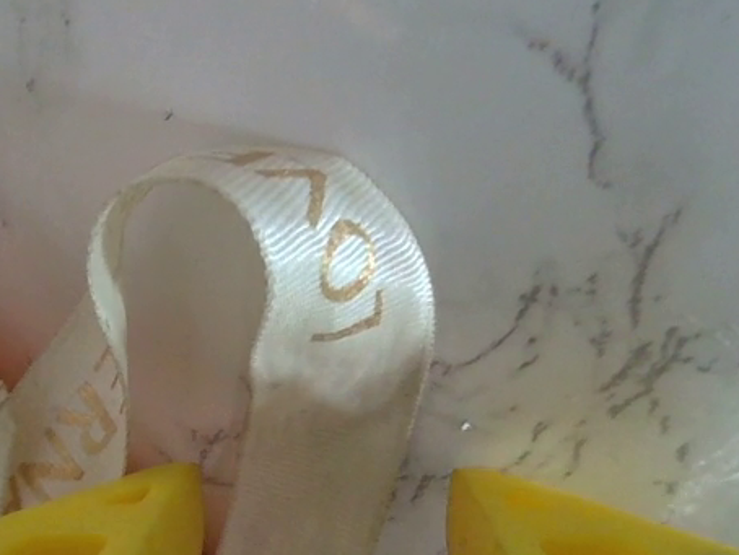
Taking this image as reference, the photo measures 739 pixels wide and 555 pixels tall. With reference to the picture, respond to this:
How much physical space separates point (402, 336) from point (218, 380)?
0.036 m

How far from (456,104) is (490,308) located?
0.086 ft

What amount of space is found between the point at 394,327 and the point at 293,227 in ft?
0.063

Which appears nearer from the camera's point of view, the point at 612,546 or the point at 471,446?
the point at 612,546

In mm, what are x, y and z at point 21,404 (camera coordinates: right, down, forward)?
(-55, 20, 98)

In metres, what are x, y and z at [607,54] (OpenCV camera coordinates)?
(0.024, -0.022, 0.065)

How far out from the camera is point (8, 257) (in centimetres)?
10.4

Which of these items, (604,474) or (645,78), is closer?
(645,78)

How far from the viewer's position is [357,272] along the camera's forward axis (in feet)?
0.254

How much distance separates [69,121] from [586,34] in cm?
6.9

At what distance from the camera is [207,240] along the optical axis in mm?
90

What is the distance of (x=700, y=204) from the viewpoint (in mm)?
69

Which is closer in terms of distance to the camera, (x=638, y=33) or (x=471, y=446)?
(x=638, y=33)

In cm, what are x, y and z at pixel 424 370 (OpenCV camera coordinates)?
(0.7, 1.2, 8.7)

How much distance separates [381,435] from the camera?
8.9 centimetres

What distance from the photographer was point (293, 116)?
78 mm

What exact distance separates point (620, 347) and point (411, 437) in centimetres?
3.3

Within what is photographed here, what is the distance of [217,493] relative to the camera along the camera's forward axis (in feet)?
0.380

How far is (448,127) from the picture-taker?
7.3 centimetres

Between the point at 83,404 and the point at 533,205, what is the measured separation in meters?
0.072

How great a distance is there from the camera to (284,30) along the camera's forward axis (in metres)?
0.073
